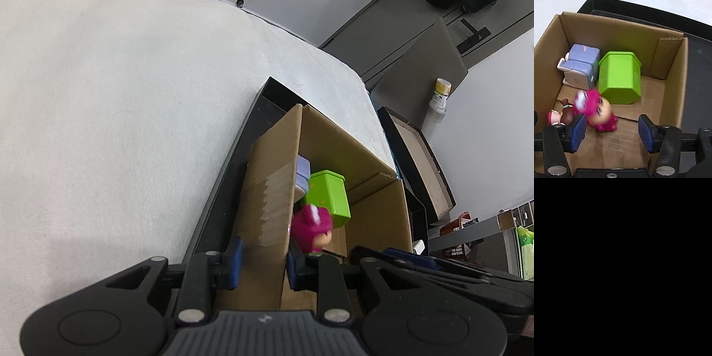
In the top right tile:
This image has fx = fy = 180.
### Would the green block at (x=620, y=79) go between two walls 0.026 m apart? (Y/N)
N

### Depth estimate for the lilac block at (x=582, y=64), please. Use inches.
Approx. 8.7 in

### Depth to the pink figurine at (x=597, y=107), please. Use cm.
Approx. 19.1 cm

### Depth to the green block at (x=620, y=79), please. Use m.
Approx. 0.206 m

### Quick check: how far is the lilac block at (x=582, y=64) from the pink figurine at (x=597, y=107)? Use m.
Approx. 0.060 m

